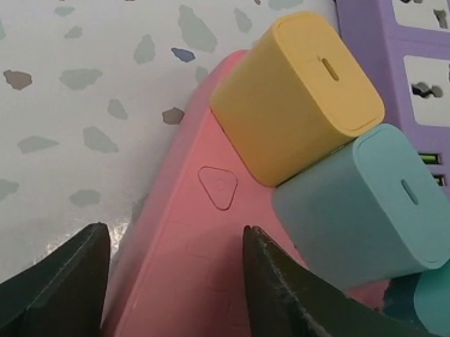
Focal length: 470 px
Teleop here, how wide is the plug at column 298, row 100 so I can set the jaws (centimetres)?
around 4.8 cm
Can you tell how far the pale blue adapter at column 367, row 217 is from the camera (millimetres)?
around 133 mm
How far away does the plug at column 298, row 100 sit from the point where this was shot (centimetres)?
around 13.8 cm
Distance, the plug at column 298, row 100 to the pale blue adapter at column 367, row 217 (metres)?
around 0.039 m
